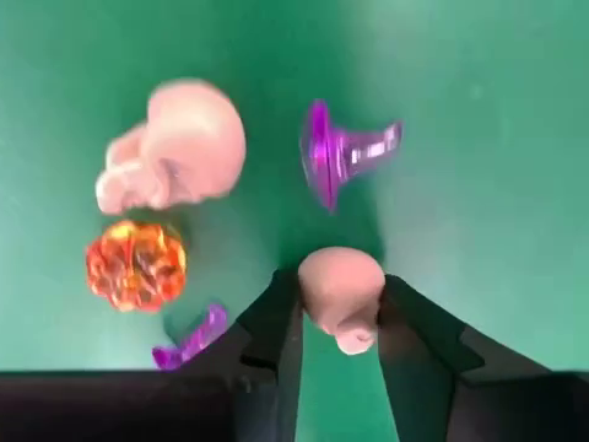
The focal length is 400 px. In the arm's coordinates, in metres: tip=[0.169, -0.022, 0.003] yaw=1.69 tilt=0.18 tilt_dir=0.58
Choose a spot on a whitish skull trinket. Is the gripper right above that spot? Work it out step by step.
Whitish skull trinket: at (340, 291)
Spot straight below the gripper: (338, 289)
Gap right in the picture ≈ -0.003 m
Gap up in the picture ≈ 0.014 m
Picture right, in the arm's axes = (cos(yaw), sin(yaw)) = (cos(1.69), sin(1.69)) = (-0.119, 0.993)
Picture up, in the arm's axes = (-sin(yaw), cos(yaw)) = (-0.993, -0.119)
Move = gap right · picture right + gap up · picture up = -0.003 · (-0.119, 0.993) + 0.014 · (-0.993, -0.119) = (-0.014, -0.005) m
New position = tip + move = (0.169, -0.022) + (-0.014, -0.005) = (0.155, -0.027) m
Distance to move = √((-0.014)² + (-0.005)²) = 0.015 m
Lined up (within 0.02 m)? 0.015 < 0.02, so yes
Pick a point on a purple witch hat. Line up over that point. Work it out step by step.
Purple witch hat: at (342, 150)
Spot straight below the gripper: (338, 289)
Gap right in the picture ≈ -0.003 m
Gap up in the picture ≈ 0.043 m
Picture right, in the arm's axes = (cos(yaw), sin(yaw)) = (cos(1.69), sin(1.69)) = (-0.119, 0.993)
Picture up, in the arm's axes = (-sin(yaw), cos(yaw)) = (-0.993, -0.119)
Move = gap right · picture right + gap up · picture up = -0.003 · (-0.119, 0.993) + 0.043 · (-0.993, -0.119) = (-0.042, -0.008) m
New position = tip + move = (0.169, -0.022) + (-0.042, -0.008) = (0.127, -0.030) m
Distance to move = √((-0.042)² + (-0.008)²) = 0.043 m
Already lined up (within 0.02 m)? 0.043 ≥ 0.02, so no
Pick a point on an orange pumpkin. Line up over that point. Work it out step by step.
Orange pumpkin: at (135, 263)
Spot straight below the gripper: (338, 289)
Gap right in the picture ≈ -0.047 m
Gap up in the picture ≈ 0.022 m
Picture right, in the arm's axes = (cos(yaw), sin(yaw)) = (cos(1.69), sin(1.69)) = (-0.119, 0.993)
Picture up, in the arm's axes = (-sin(yaw), cos(yaw)) = (-0.993, -0.119)
Move = gap right · picture right + gap up · picture up = -0.047 · (-0.119, 0.993) + 0.022 · (-0.993, -0.119) = (-0.016, -0.049) m
New position = tip + move = (0.169, -0.022) + (-0.016, -0.049) = (0.153, -0.071) m
Distance to move = √((-0.016)² + (-0.049)²) = 0.052 m
Already lined up (within 0.02 m)? 0.052 ≥ 0.02, so no
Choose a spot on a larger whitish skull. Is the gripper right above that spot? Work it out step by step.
Larger whitish skull: at (178, 146)
Spot straight below the gripper: (338, 289)
Gap right in the picture ≈ -0.034 m
Gap up in the picture ≈ 0.046 m
Picture right, in the arm's axes = (cos(yaw), sin(yaw)) = (cos(1.69), sin(1.69)) = (-0.119, 0.993)
Picture up, in the arm's axes = (-sin(yaw), cos(yaw)) = (-0.993, -0.119)
Move = gap right · picture right + gap up · picture up = -0.034 · (-0.119, 0.993) + 0.046 · (-0.993, -0.119) = (-0.042, -0.039) m
New position = tip + move = (0.169, -0.022) + (-0.042, -0.039) = (0.127, -0.061) m
Distance to move = √((-0.042)² + (-0.039)²) = 0.057 m
Lined up (within 0.02 m)? 0.057 ≥ 0.02, so no
